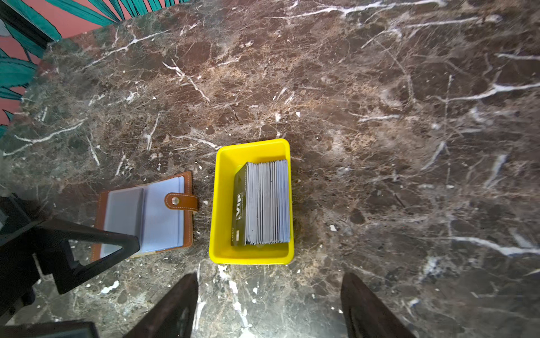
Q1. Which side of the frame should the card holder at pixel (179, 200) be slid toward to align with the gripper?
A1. right

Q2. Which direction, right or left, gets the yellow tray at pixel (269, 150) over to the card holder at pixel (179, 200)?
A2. left

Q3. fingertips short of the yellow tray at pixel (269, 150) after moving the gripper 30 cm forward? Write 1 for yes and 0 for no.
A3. 0

